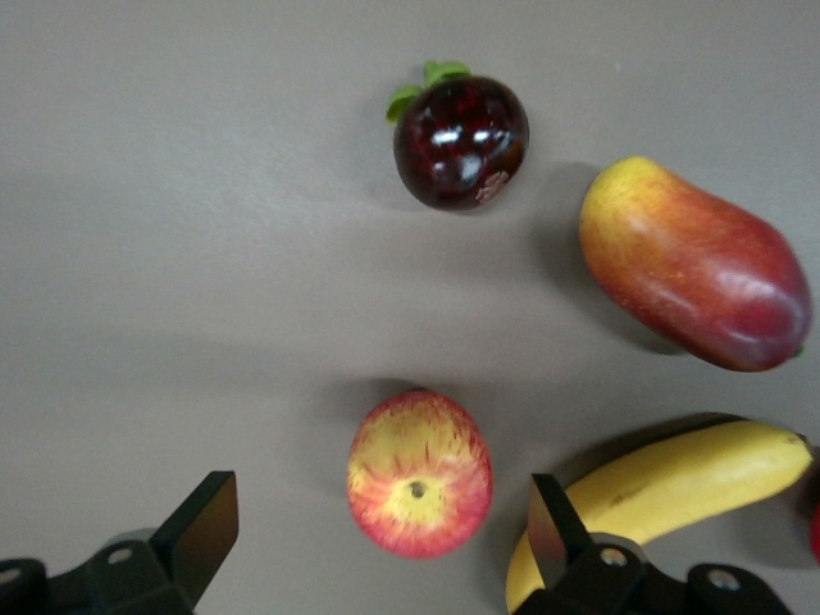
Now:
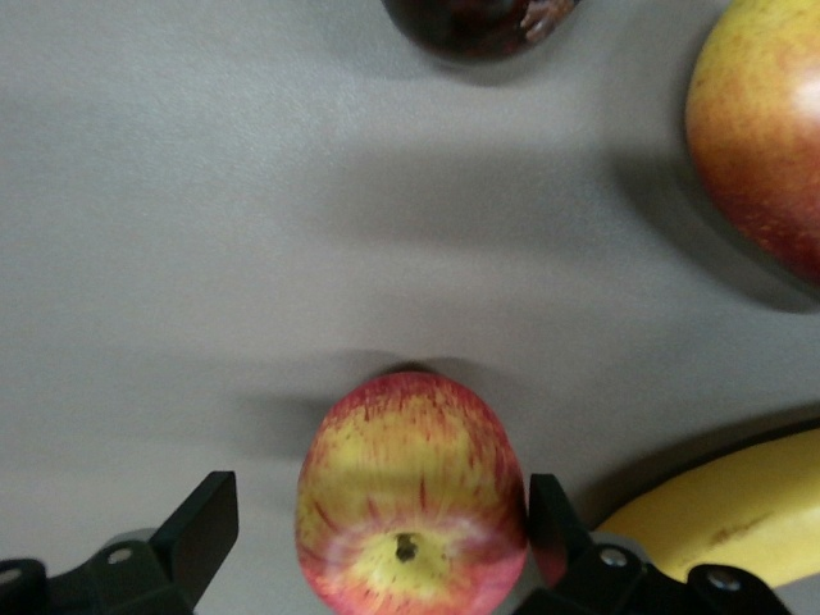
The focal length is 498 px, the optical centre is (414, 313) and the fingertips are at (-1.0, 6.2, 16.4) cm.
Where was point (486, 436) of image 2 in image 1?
[464, 425]
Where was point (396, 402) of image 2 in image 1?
[409, 405]
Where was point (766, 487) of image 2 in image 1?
[648, 467]
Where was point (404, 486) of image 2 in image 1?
[416, 449]
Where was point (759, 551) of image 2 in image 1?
[641, 509]
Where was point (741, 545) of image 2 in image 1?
[630, 504]
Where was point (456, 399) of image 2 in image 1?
[446, 405]
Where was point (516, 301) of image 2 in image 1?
[484, 345]
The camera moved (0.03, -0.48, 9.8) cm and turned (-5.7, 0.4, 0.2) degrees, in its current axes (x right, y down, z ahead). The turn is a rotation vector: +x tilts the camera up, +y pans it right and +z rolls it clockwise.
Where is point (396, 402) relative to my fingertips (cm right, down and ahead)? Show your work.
In image 1: (409, 405)
Lens distortion: small
Corrected for the turn = (409, 405) rotated by (5.7, -0.4, -0.2) degrees = (406, 355)
Disparity in y = 355 - 402 = -47 px
Pixels from centre = 355 - 313 = 42 px
Depth = (focal length · move down - pixels from centre · move ahead) / disparity = (498 · (-0.48) - 42 · 9.8) / (-47) = (-239.04 - 411.6) / (-47) = -650.64 / (-47) = 13.8 cm
Right of the camera = (x - centre x) · depth / focal length = (396 - 414) · 13.8 / 498 = -0.5 cm
Down from the camera = (y - centre y) · depth / focal length = (402 - 313) · 13.8 / 498 = 2.5 cm
Offset = (right, down, depth) - fingertips = (-0.5, 2.5, 13.8) - (-1.0, 6.2, 16.4) = (0.5, -3.7, -2.6) cm
Would closing now pinch that exact spot? no
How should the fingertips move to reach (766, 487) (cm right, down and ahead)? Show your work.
In image 1: (648, 467)
Lens distortion: small
Corrected for the turn = (648, 467) rotated by (5.7, -0.4, -0.2) degrees = (638, 413)
Disparity in x = 638 - 766 = -128 px
Pixels from centre = 638 - 414 = 224 px
Depth = (focal length · move right - pixels from centre · move ahead) / disparity = (498 · 0.03 - 224 · 9.8) / (-128) = (14.94 - 2195.2) / (-128) = -2180.26 / (-128) = 17.0 cm
Right of the camera ≈ 12.2 cm
Down from the camera ≈ 6.1 cm
Offset = (right, down, depth) - fingertips = (12.2, 6.1, 17.0) - (-1.0, 6.2, 16.4) = (13.2, -0.1, 0.6) cm
Would closing now pinch that exact spot? no
